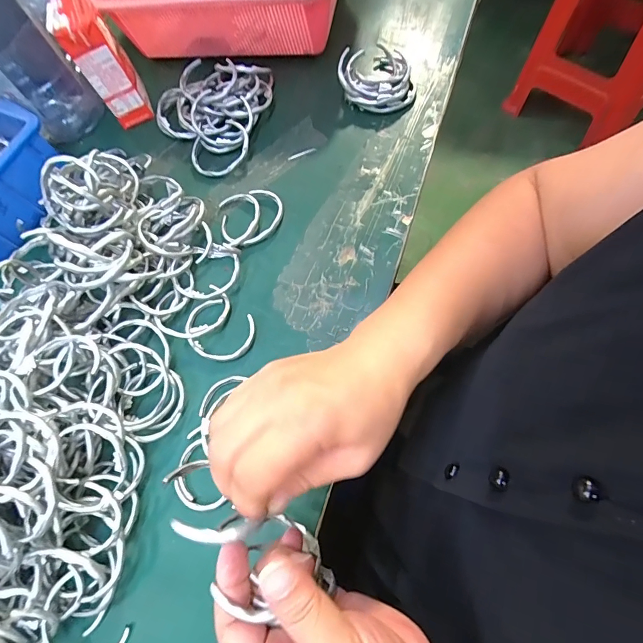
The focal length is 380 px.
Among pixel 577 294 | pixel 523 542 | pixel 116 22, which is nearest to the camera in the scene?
pixel 523 542

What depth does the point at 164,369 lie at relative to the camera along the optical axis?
0.327 m

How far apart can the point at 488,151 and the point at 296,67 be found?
0.964m

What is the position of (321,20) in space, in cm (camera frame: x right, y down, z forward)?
(0.0, -32.2, 42.9)

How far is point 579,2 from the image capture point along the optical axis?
106.7 centimetres

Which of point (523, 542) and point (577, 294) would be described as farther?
point (577, 294)

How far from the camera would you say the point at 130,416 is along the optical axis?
328 millimetres

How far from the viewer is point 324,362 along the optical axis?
8.19 inches

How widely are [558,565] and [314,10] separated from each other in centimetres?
50.8

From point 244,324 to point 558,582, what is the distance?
10.92 inches

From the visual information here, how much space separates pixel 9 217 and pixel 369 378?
16.90 inches

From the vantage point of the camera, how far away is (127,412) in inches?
12.93

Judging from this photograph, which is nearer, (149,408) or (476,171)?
(149,408)

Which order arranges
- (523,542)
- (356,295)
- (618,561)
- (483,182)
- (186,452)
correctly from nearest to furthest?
(618,561) < (523,542) < (186,452) < (356,295) < (483,182)

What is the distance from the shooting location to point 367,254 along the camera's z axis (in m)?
0.361

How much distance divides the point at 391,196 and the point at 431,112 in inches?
4.52

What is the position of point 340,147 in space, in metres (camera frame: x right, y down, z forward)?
(0.020, -0.183, 0.416)

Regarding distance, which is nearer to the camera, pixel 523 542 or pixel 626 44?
pixel 523 542

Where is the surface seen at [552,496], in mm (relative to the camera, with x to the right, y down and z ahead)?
(103, 79, 166)

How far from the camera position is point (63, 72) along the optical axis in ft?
1.476

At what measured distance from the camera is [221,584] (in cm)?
18.4

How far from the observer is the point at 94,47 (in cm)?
39.7
